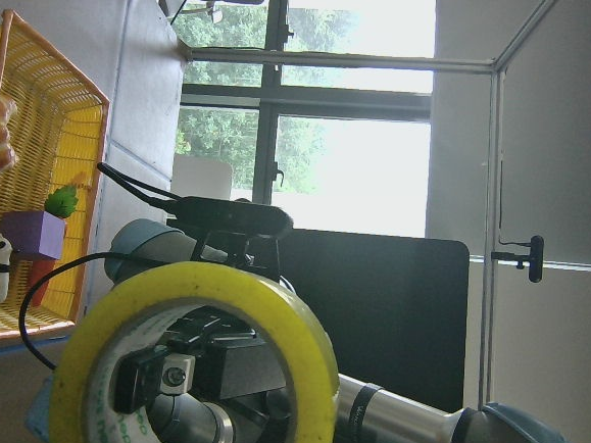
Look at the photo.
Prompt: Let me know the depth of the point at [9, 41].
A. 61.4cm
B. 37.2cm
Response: A

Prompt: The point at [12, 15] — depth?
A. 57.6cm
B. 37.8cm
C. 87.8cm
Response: A

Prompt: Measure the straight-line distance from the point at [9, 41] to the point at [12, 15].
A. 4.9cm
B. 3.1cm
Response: A

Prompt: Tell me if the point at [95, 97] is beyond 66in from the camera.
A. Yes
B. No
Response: B

